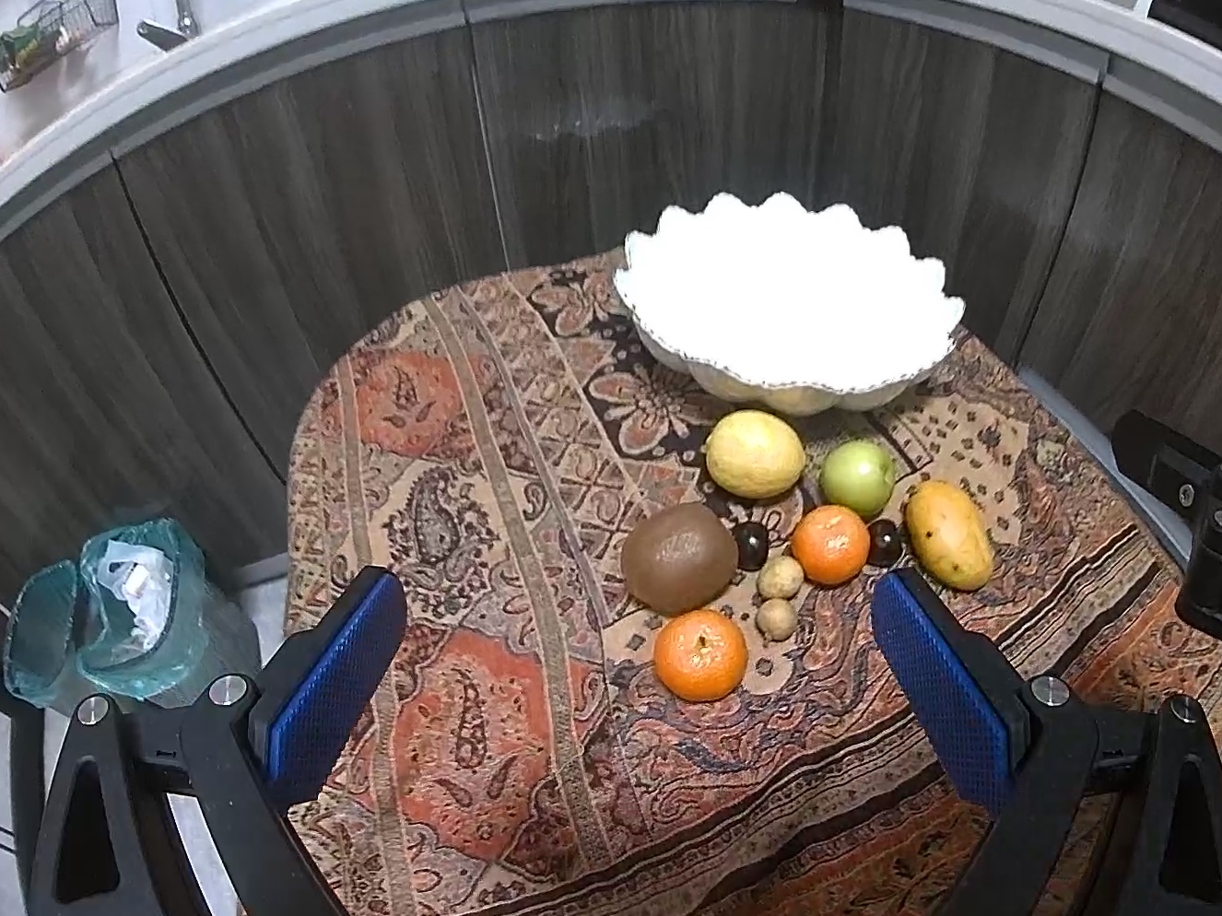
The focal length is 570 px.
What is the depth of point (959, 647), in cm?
7.9
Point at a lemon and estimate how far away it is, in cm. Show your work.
Position in the image: (755, 454)
Edges: (706, 454), (804, 454)
Size in the image = 804 - 706 = 98 px
Real size ≈ 6.3 cm
Depth = focal length · real size / size in the image = 570 · 6.3 / 98 = 36.6 cm
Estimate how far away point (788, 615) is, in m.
0.29
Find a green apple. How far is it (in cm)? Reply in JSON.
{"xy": [857, 475], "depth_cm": 32.9}
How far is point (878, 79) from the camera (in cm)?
54.5
